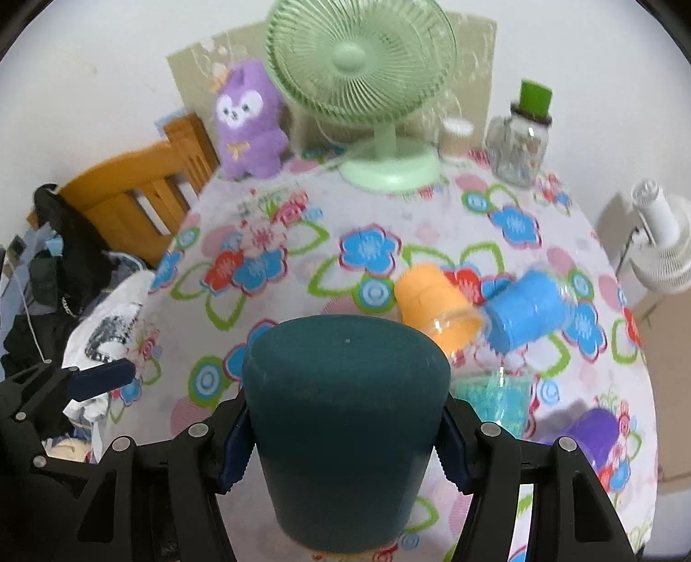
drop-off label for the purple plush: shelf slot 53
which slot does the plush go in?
It goes in shelf slot 53.

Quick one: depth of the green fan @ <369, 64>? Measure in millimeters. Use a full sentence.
The green fan @ <369, 64> sits 223 mm from the camera.

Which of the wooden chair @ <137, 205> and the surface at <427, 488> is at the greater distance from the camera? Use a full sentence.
Between the wooden chair @ <137, 205> and the surface at <427, 488>, the more distant from the lens is the wooden chair @ <137, 205>.

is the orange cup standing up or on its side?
It's lying on its side.

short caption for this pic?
Gripper over a floral tabletop with colorful items

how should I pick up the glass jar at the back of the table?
Grip the body gently, it may break.

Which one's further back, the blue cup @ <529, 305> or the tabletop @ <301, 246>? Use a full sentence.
Measured from the camera, the farther of the blue cup @ <529, 305> and the tabletop @ <301, 246> is the tabletop.

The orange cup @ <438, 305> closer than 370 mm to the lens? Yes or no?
Yes

